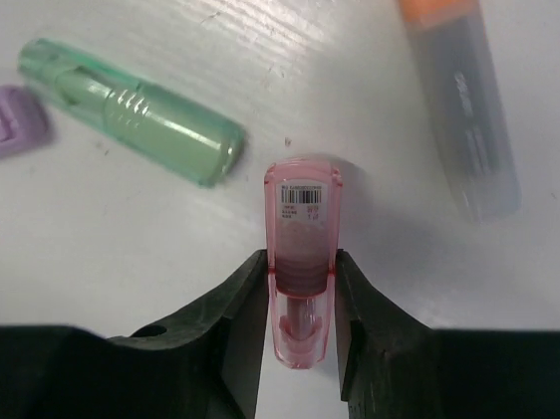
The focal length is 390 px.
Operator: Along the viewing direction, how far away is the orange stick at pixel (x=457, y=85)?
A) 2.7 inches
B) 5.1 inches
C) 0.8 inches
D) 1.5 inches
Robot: B)
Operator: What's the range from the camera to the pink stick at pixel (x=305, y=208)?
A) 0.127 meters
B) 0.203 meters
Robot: A)
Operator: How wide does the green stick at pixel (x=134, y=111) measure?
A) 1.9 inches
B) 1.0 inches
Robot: B)
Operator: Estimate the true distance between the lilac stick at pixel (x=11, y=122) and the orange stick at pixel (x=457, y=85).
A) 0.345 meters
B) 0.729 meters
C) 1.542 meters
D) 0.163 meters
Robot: D)
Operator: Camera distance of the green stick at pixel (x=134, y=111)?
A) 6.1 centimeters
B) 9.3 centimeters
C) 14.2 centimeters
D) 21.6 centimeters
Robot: C)
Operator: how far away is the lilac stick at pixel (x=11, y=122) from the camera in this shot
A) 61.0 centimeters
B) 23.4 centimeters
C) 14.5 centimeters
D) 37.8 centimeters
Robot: C)
